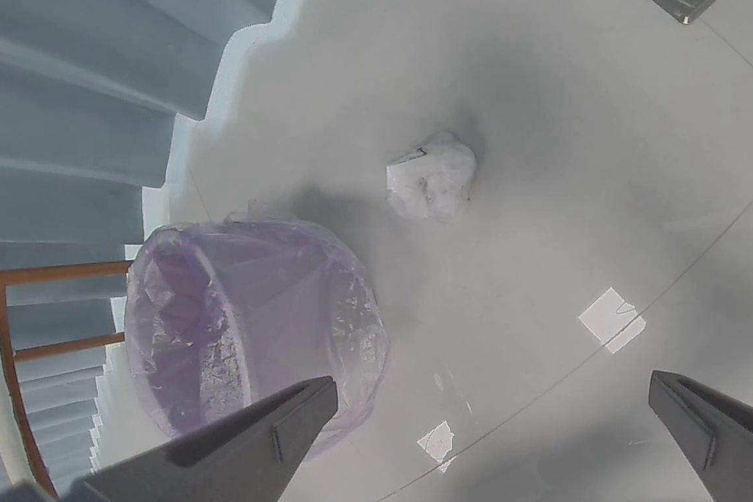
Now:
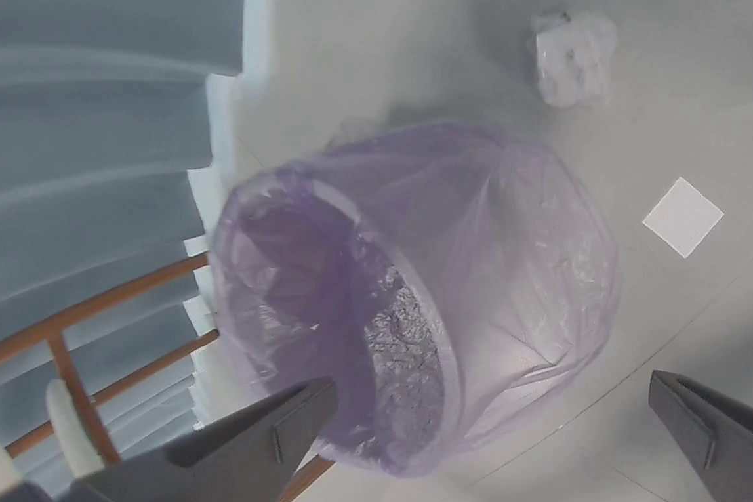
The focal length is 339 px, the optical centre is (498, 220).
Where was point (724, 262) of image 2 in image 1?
[543, 371]
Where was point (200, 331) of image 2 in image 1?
[117, 328]
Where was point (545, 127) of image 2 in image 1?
[410, 230]
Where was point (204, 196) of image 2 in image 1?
[151, 211]
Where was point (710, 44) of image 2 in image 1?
[555, 183]
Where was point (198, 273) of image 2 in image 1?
[127, 277]
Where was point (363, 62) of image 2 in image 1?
[292, 142]
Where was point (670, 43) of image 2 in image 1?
[520, 178]
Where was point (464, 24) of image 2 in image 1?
[370, 132]
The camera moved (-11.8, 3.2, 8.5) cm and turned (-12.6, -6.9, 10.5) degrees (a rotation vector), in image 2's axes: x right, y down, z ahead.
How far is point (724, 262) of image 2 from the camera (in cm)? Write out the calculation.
Same point in image 1: (543, 371)
Lens distortion: too large to triangulate
Depth ≈ 32.9 cm
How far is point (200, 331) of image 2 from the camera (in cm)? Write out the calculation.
Same point in image 1: (117, 328)
Lens distortion: too large to triangulate
Depth ≈ 69.8 cm
